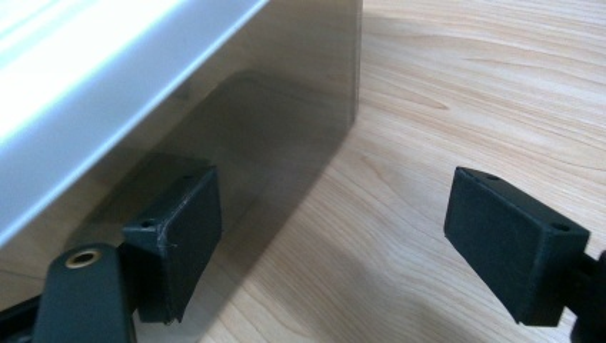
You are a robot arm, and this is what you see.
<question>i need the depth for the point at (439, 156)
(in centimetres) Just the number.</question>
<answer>18</answer>
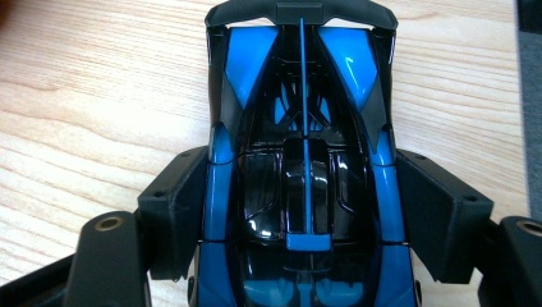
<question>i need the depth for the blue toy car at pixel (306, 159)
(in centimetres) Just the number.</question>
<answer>8</answer>
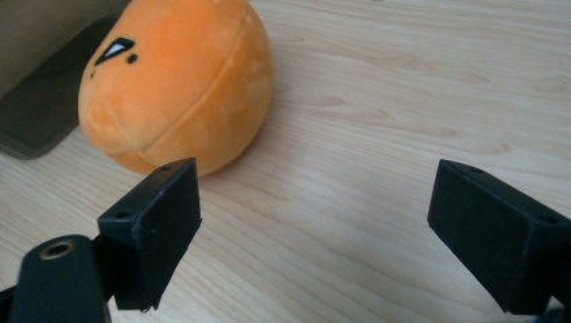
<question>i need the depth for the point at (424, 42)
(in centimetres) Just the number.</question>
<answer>26</answer>
